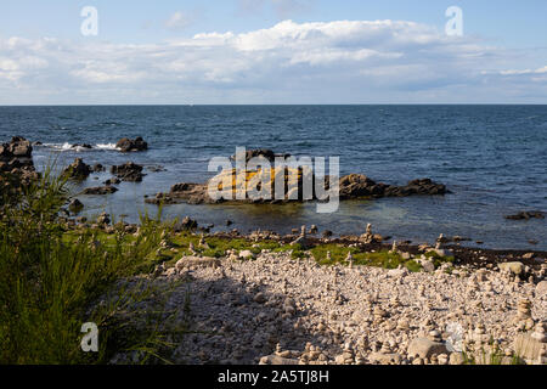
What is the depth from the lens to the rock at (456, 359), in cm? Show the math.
Edges: (448, 359), (465, 359)
Actual size across the line of sight ≈ 31.4 cm
Size in pixels = 465 - 448 = 17 px
Focal length ≈ 440 px
Depth = focal length × actual size / size in pixels = 440 × 31.4 / 17 = 812.7 cm
